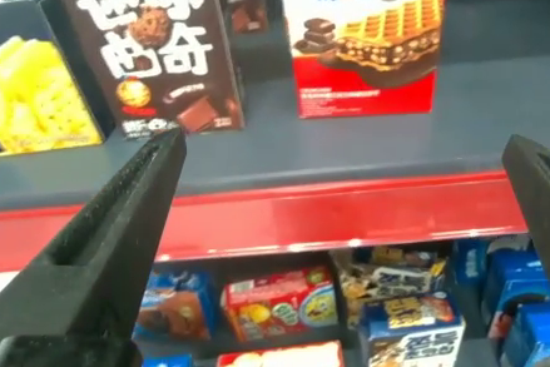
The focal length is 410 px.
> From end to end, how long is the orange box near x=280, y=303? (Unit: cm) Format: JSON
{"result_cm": 15.3}
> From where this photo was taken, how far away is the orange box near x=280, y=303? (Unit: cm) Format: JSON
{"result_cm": 56.8}
